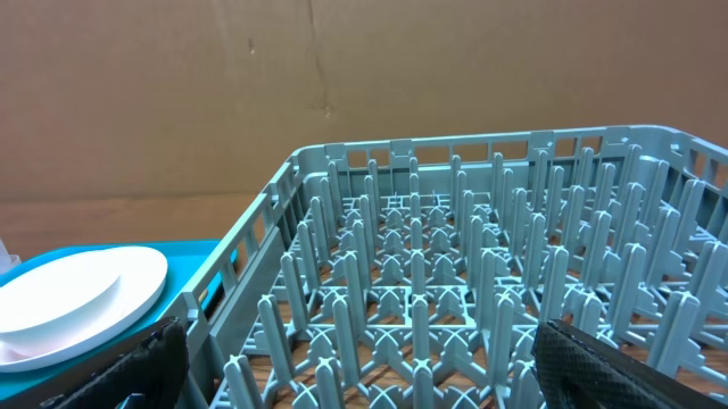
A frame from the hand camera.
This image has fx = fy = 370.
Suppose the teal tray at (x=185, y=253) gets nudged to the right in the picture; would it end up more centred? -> yes
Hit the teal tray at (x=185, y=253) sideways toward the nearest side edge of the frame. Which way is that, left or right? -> left
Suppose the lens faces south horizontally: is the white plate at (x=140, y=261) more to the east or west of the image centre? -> east
